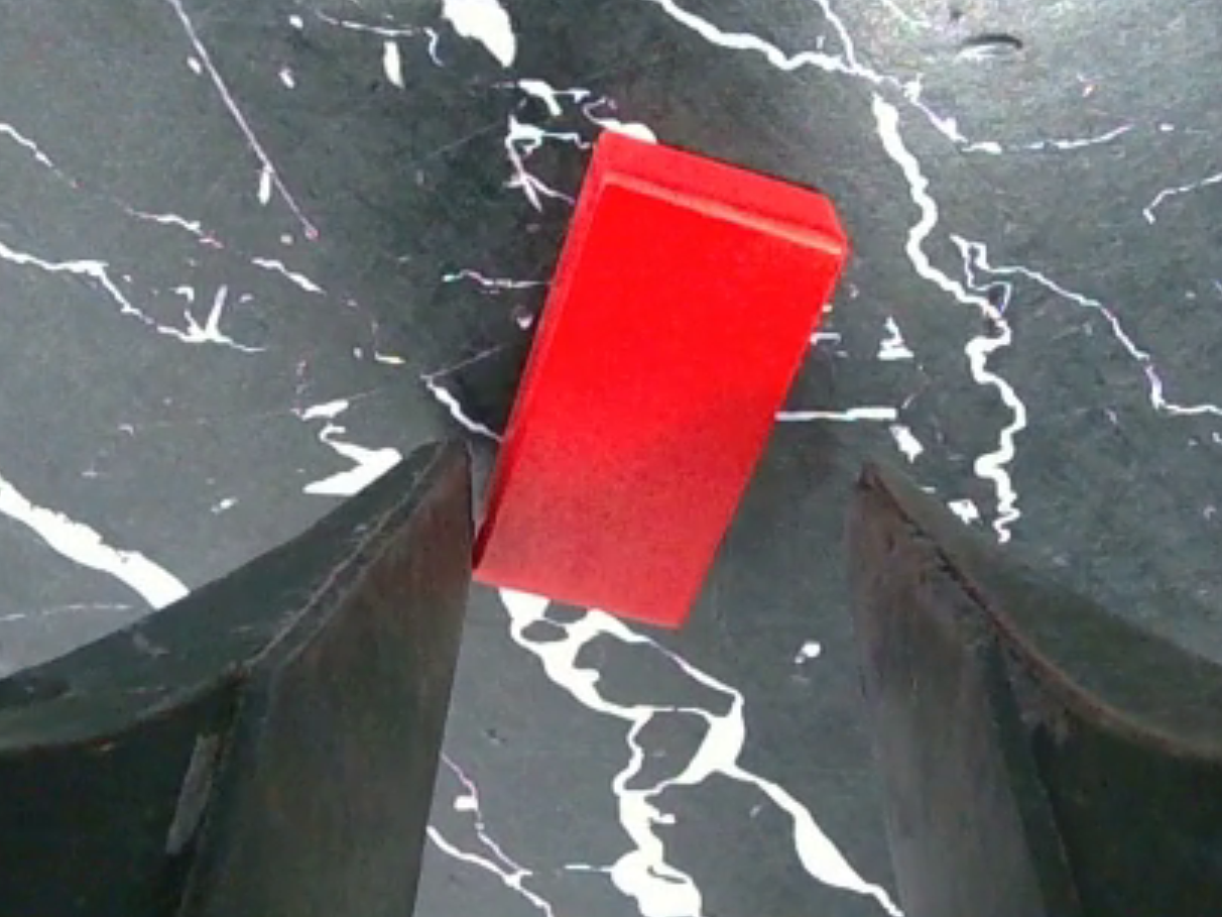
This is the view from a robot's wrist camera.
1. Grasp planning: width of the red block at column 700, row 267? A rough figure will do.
Somewhere near 3 cm.
